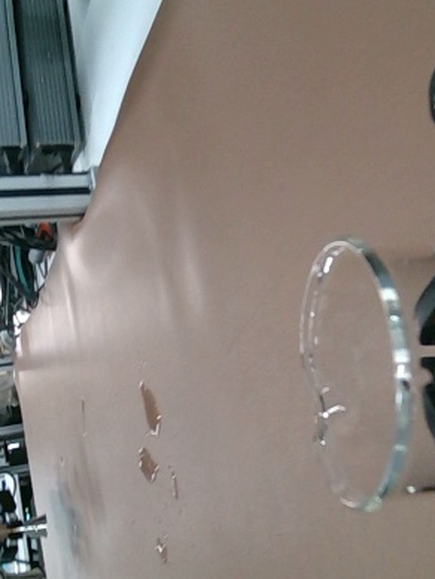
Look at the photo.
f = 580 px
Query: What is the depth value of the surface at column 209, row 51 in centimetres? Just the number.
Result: 35.7
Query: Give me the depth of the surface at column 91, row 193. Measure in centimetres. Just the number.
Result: 61.8
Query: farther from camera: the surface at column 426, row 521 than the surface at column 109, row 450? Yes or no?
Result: No
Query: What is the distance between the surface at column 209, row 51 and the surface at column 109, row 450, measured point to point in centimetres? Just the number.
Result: 50.5
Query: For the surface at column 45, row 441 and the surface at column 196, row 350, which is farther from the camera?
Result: surface at column 45, row 441
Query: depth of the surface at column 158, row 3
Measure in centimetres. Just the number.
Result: 44.7
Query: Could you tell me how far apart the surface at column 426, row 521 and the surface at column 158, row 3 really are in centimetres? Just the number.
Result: 40.3
